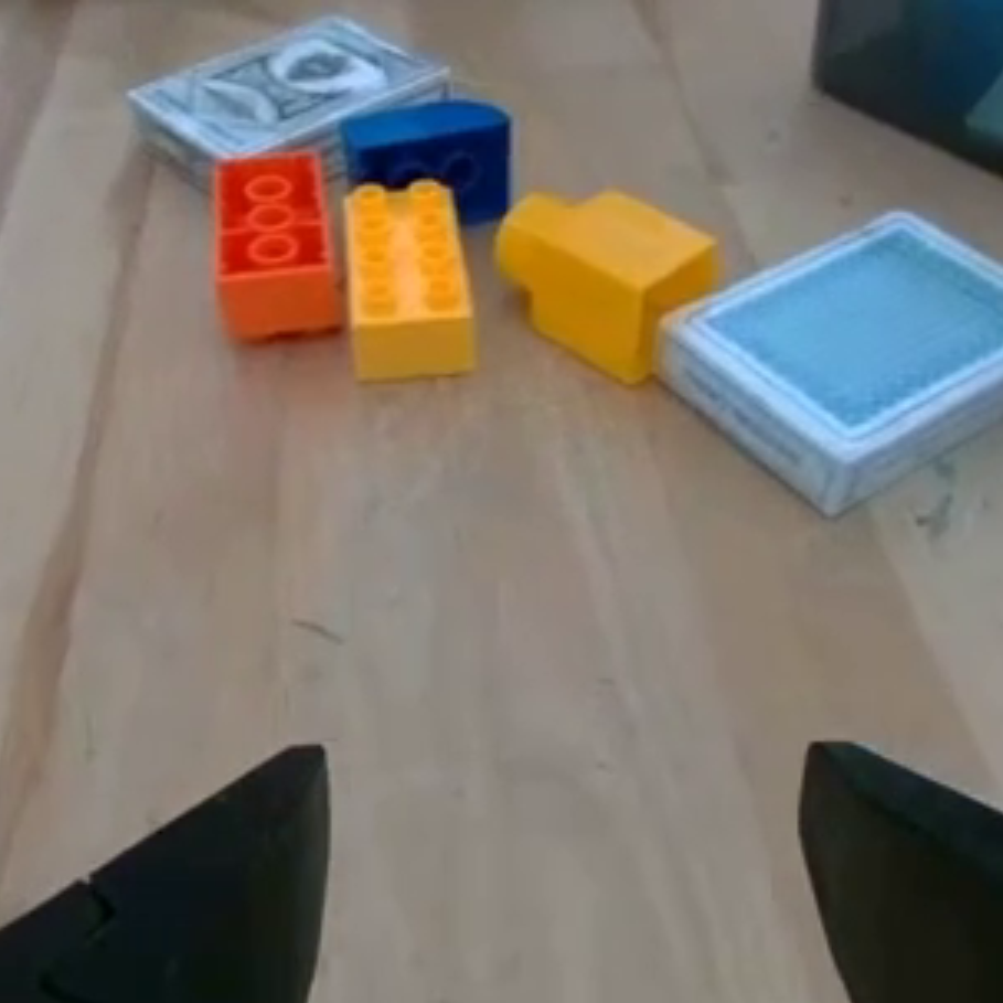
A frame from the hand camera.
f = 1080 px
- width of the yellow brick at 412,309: 3.1 centimetres.
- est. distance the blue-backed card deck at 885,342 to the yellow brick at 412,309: 12.0 centimetres.
